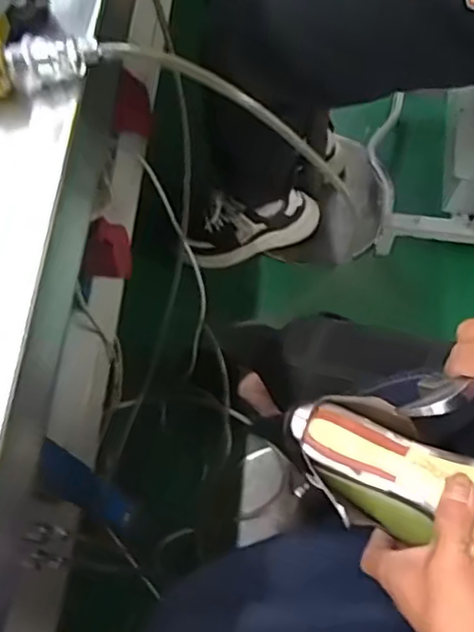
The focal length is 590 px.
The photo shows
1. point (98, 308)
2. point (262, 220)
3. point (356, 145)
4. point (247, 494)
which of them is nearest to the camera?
point (98, 308)

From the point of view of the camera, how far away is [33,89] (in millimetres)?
465

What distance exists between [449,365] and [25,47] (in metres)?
0.356

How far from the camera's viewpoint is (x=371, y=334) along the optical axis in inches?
23.10

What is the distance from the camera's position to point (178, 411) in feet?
3.310

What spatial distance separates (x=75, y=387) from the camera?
0.931 meters

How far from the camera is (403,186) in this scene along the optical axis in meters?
1.390

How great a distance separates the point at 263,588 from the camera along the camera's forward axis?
1.495ft

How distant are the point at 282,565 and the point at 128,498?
0.511 m

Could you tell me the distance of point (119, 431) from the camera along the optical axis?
0.976 meters

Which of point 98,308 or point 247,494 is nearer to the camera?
point 98,308

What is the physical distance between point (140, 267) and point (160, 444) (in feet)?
0.975

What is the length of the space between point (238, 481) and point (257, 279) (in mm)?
427

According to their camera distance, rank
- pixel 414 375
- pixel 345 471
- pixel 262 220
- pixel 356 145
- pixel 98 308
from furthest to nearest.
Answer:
pixel 356 145 → pixel 262 220 → pixel 98 308 → pixel 414 375 → pixel 345 471

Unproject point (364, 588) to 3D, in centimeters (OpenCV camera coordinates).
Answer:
(10.4, 22.4, 44.8)

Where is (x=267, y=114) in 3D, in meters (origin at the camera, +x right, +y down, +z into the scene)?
(0.027, -0.156, 0.503)

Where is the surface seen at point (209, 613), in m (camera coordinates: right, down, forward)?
(-0.021, 0.237, 0.440)

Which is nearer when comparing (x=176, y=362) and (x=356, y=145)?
(x=176, y=362)

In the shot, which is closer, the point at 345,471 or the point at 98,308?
the point at 345,471

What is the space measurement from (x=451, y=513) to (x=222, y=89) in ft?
1.160

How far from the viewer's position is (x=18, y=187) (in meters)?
0.412

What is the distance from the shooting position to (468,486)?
14.67 inches

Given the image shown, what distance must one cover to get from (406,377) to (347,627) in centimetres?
21.8
